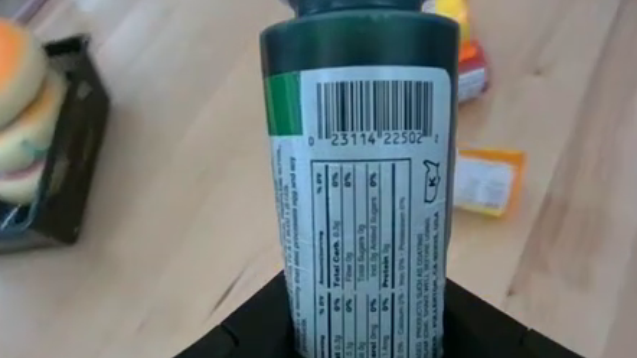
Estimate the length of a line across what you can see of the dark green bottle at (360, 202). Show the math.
True size ≈ 3.1 cm
Endpoints: (275, 202), (451, 202)
Size in the image = 451 − 275 = 176 px
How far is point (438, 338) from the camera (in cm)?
8.2
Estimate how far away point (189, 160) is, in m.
0.324
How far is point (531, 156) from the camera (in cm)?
26.8
